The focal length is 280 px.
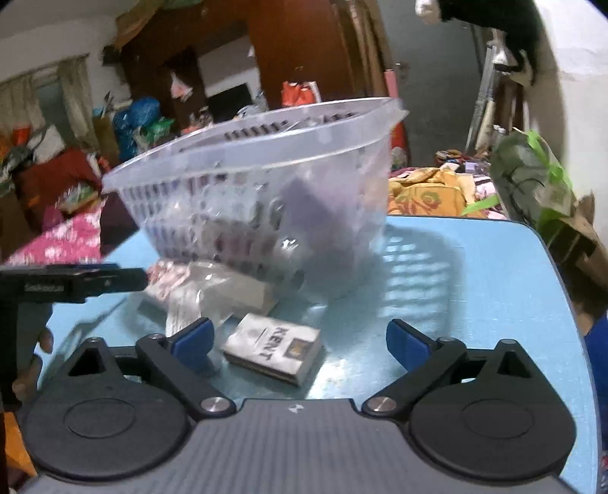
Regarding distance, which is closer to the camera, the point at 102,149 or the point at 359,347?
the point at 359,347

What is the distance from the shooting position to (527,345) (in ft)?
0.41

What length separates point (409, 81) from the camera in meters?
1.91

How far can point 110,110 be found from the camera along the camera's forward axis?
2545mm

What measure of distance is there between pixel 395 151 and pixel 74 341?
2419mm

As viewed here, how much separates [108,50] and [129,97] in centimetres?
84.5

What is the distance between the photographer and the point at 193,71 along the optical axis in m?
2.64

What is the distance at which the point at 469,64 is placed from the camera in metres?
1.62

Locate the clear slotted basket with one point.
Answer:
[266, 159]

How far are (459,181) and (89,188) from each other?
10.615 ft

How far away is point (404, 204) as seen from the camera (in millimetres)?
757

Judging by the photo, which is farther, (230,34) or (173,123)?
(173,123)

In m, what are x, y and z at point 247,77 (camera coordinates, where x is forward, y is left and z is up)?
(2.582, 0.588, 1.888)

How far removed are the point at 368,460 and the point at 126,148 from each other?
3527 mm

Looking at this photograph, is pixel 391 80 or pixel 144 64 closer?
pixel 391 80

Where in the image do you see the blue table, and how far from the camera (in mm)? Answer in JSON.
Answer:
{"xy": [474, 274], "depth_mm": 191}

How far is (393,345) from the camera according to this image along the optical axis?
0.381 ft

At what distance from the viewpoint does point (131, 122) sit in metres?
2.48

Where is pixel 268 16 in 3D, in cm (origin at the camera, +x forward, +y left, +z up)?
(171.4, 27.7, 195.9)
